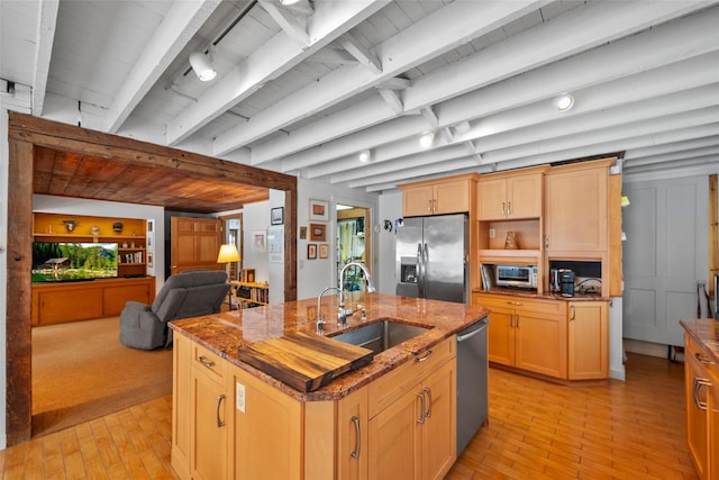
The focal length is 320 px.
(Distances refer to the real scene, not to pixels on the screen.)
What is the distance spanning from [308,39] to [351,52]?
0.87 feet

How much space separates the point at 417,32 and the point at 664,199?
4.27 m

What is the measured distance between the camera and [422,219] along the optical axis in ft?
13.7

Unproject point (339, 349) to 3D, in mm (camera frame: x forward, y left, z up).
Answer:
(1373, 85, -471)

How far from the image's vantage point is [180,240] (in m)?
7.12

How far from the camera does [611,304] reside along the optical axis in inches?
130

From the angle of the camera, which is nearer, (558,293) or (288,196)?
(558,293)

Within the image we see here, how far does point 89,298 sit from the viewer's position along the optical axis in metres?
6.09

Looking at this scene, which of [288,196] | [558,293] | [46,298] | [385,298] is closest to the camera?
[385,298]

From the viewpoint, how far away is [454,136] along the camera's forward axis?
2885 millimetres

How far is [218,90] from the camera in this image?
2.14m

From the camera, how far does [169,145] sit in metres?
2.95

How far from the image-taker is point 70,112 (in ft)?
7.96

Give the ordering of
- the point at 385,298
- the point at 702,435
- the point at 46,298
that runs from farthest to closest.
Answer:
the point at 46,298
the point at 385,298
the point at 702,435

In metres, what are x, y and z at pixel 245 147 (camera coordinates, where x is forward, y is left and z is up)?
(3.67, 1.32, 1.06)

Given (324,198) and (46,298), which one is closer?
(324,198)

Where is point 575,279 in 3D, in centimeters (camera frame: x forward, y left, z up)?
(364, -248, -45)

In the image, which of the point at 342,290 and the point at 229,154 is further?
the point at 229,154

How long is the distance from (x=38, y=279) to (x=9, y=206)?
5.08 metres

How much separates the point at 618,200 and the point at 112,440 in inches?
192

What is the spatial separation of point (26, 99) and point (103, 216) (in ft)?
16.9

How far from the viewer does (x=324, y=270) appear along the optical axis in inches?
189

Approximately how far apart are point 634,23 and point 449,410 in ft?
6.92
